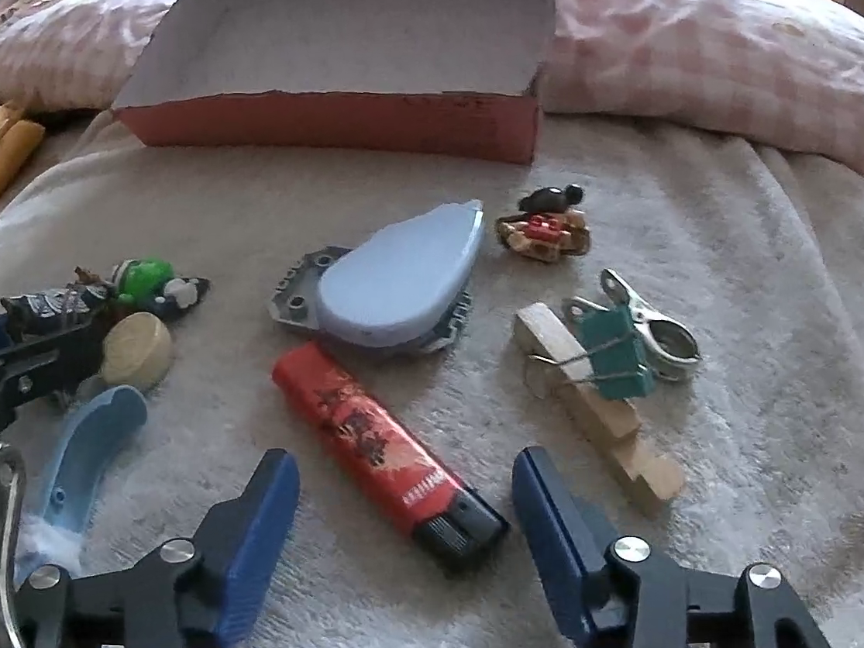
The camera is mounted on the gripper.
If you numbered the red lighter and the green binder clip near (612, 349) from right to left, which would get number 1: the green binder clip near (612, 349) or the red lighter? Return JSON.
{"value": "the green binder clip"}

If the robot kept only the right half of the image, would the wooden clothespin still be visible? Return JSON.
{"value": "yes"}

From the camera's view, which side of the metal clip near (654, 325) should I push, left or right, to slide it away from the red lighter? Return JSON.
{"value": "left"}

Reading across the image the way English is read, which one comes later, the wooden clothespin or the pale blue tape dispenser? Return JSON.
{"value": "the wooden clothespin"}

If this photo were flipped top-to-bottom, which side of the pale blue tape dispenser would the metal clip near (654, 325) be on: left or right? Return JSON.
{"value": "right"}

